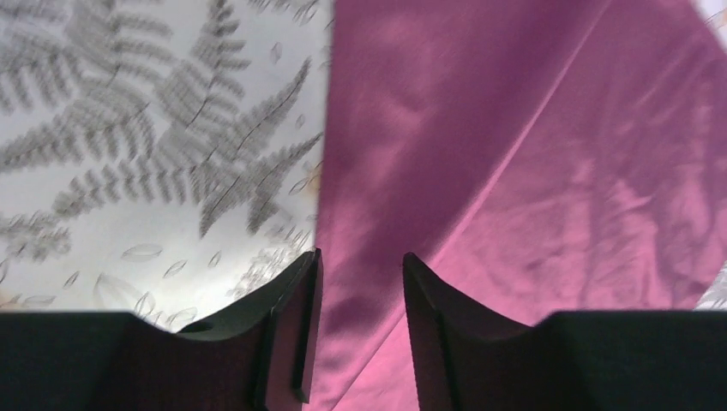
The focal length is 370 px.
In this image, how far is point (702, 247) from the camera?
33.6 cm

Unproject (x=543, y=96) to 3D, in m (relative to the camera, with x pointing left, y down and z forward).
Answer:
(-0.090, -0.058, 0.186)

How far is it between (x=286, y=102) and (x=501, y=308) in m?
0.193

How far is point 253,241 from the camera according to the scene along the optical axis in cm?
15.4

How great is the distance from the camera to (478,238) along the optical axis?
209 millimetres

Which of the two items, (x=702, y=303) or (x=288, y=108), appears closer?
(x=288, y=108)

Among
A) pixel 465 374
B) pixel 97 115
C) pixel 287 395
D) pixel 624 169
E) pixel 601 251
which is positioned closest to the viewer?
pixel 465 374

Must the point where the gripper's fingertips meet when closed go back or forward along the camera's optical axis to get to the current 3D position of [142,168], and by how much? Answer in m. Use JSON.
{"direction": "back", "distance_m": 0.023}

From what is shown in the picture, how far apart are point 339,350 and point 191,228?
0.342ft

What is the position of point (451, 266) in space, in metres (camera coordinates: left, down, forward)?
(-0.049, 0.032, 0.209)

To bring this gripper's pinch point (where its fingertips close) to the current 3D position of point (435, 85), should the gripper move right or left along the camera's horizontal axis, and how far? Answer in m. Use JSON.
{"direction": "right", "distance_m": 0.032}

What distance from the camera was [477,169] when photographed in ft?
0.616

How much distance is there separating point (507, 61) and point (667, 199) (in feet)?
0.673

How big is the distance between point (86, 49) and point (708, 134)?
1.200 ft

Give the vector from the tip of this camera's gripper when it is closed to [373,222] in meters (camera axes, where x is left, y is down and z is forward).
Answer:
(-0.006, -0.013, 0.026)

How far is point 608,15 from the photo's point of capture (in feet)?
0.598

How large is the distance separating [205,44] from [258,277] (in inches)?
3.71

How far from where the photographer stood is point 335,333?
193 millimetres

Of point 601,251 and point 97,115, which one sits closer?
point 97,115

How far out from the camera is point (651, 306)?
1.120ft

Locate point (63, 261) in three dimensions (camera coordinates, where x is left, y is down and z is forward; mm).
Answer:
(106, 18, 128)

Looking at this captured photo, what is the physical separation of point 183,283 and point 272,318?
0.290 ft

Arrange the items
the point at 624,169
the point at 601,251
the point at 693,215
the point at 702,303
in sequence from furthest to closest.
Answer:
1. the point at 702,303
2. the point at 693,215
3. the point at 601,251
4. the point at 624,169

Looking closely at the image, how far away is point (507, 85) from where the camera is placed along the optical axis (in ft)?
0.572

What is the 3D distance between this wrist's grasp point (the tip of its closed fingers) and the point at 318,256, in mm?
17

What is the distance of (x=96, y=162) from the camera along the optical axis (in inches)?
4.73

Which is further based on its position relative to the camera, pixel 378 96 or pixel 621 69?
pixel 621 69
